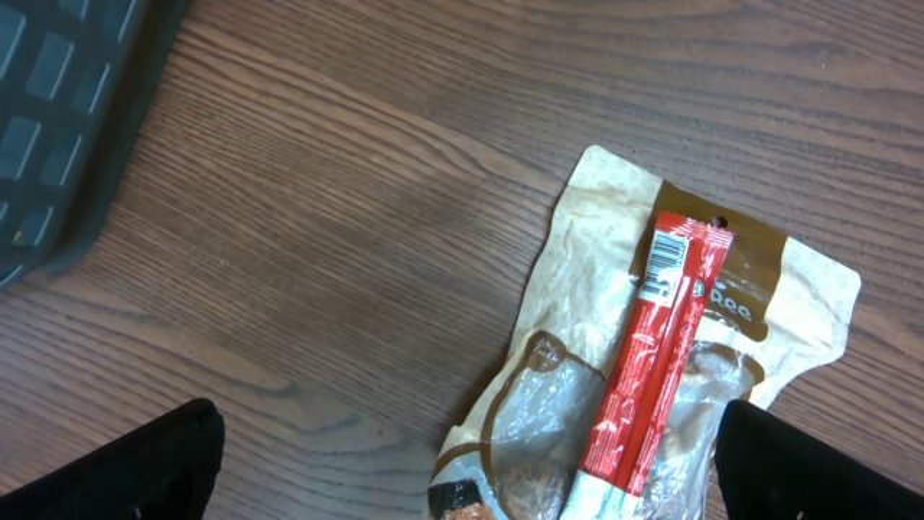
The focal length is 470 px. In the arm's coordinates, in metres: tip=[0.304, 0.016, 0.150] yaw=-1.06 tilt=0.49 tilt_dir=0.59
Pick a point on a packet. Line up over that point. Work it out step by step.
Packet: pixel (771, 332)
Where the gripper would land: (474, 333)
Gap right in the image ~ 0.141 m
Gap up in the image ~ 0.006 m
Image right, in the arm's axes = (cos(yaw), sin(yaw)) = (cos(-1.06), sin(-1.06)) = (0.489, -0.872)
Image up, in the arm's axes = (-sin(yaw), cos(yaw)) = (0.872, 0.489)
Move = gap right * image right + gap up * image up = 0.141 * (0.489, -0.872) + 0.006 * (0.872, 0.489) = (0.074, -0.120) m
New position = tip + move = (0.304, 0.016) + (0.074, -0.120) = (0.378, -0.104) m
Length of the move = sqrt(0.074**2 + (-0.120)**2) = 0.141 m
Lined up already (within 0.02 m)? 0.141 >= 0.02, so no
